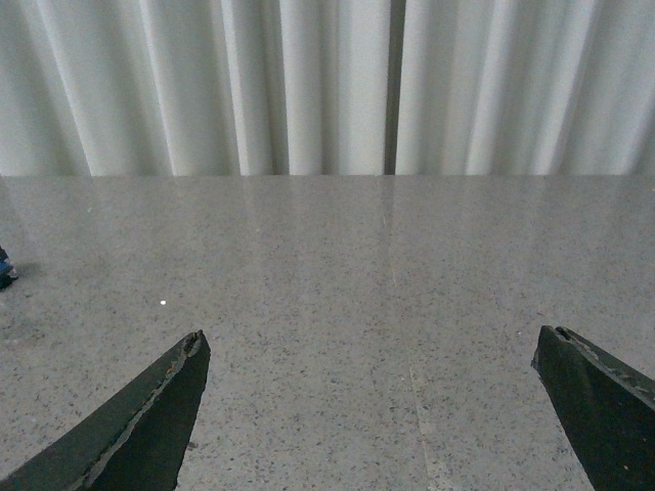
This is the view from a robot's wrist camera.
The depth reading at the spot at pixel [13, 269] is 42.6 cm.
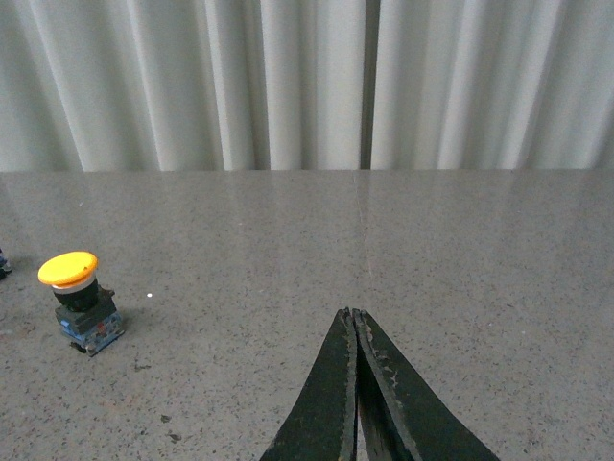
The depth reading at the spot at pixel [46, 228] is 49.7 cm.
